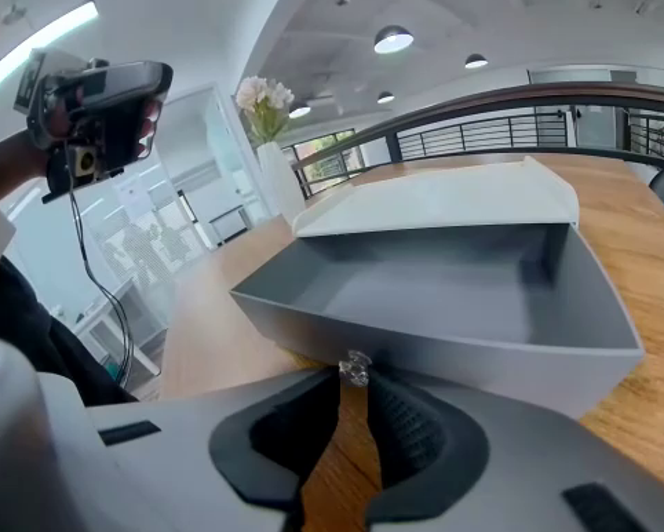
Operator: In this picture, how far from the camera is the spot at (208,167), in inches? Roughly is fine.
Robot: 154
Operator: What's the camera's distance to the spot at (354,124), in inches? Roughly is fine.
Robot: 220
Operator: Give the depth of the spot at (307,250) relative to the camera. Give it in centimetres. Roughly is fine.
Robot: 23
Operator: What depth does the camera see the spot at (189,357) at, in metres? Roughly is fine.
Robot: 0.25
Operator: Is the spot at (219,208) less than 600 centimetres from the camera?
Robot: Yes
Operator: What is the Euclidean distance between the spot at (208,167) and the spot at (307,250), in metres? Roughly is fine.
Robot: 4.98
